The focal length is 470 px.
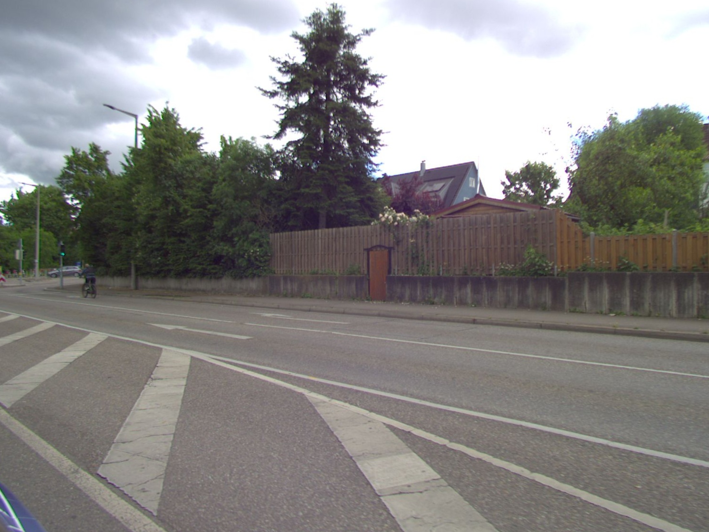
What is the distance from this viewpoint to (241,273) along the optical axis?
22.9 meters

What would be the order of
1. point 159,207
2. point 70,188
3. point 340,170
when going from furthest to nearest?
point 70,188 → point 159,207 → point 340,170

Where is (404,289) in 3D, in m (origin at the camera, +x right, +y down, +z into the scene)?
(1.73, 0.80, 16.32)

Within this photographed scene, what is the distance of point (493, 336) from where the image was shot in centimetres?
951

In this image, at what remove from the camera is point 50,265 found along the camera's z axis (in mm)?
79750

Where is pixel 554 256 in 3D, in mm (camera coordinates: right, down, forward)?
(5611, -254, 13013)

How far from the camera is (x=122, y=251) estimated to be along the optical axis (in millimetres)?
33050

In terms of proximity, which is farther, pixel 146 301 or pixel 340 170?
pixel 146 301

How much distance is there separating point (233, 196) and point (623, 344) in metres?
18.6

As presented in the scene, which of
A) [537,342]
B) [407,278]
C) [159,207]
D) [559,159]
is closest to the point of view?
[537,342]

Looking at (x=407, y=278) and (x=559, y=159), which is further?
(x=559, y=159)

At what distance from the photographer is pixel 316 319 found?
13991mm

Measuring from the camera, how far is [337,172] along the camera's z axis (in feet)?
68.0

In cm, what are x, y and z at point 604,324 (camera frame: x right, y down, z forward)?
(545, 122, 1005)

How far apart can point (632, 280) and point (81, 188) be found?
36341 mm

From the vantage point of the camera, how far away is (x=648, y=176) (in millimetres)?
16569

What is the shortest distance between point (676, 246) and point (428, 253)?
23.6ft

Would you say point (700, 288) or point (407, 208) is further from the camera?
point (407, 208)

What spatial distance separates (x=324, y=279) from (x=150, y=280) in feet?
50.8

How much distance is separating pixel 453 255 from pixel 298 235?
7.77m

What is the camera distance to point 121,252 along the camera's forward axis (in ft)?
108

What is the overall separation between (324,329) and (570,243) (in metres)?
7.02

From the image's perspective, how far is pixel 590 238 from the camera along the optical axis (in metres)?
12.3
